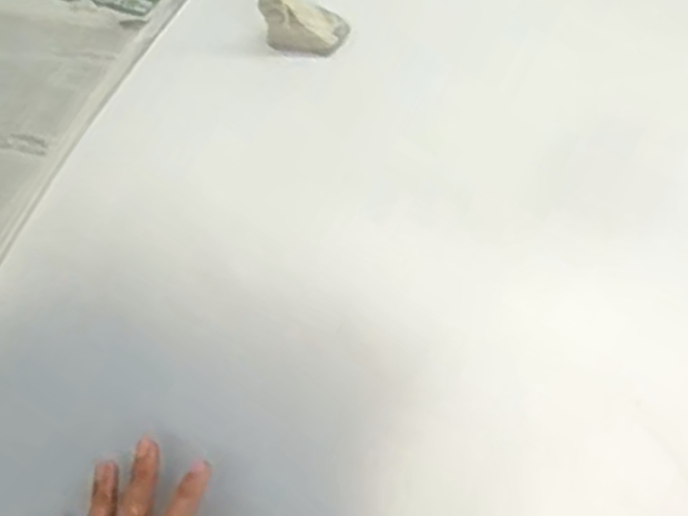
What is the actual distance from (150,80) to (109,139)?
7.1 centimetres

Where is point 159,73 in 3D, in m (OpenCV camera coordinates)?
(-0.163, -0.163, 0.721)

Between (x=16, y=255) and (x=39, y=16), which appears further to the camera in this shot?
(x=39, y=16)

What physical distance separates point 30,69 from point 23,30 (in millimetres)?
70

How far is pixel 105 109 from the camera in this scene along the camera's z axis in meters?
0.71

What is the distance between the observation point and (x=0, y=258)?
64.8cm

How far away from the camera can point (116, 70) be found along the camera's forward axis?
740 mm

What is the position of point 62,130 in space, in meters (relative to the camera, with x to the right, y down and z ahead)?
(-0.248, -0.112, 0.719)

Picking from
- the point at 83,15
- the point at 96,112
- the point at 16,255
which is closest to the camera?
the point at 16,255

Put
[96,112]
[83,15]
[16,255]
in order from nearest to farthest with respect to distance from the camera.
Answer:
[16,255] → [96,112] → [83,15]

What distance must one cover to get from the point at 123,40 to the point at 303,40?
0.18 meters

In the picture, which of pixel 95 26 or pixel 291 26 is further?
pixel 95 26

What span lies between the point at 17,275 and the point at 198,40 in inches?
10.25

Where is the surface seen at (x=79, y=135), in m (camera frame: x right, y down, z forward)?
(-0.229, -0.106, 0.706)

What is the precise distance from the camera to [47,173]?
26.98 inches

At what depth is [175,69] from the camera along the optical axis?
0.72 meters

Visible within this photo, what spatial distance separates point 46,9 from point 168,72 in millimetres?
208

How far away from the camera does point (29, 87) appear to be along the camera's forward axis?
76.3 centimetres

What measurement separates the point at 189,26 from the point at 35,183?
201 millimetres

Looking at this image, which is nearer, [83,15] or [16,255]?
[16,255]

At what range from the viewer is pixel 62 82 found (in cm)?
75.3

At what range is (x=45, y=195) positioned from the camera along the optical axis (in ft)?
2.19

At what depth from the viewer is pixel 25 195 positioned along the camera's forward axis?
2.221 feet
